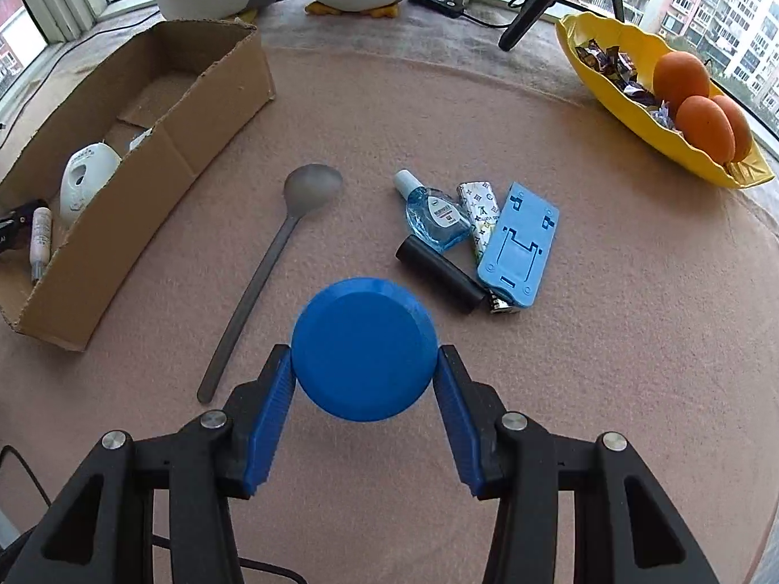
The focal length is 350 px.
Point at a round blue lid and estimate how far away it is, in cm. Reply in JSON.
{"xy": [362, 341], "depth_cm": 11.0}
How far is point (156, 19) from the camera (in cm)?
38.0
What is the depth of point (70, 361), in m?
0.179
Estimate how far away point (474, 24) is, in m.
0.309
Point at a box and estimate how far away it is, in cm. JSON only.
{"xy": [189, 64], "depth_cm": 27.5}
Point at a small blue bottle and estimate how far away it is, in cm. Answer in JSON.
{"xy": [435, 218], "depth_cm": 19.0}
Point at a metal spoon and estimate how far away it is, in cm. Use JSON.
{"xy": [311, 185], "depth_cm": 21.8}
